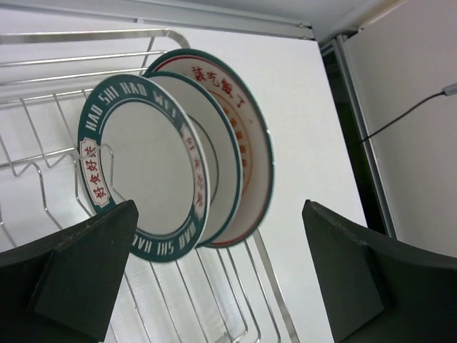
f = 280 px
The forward distance from the fingertips along the gripper's pointing direction to the round white green-edged plate at column 197, row 64 is 6in.
Relative to the end effector, the round white green-edged plate at column 197, row 64 falls on the left.
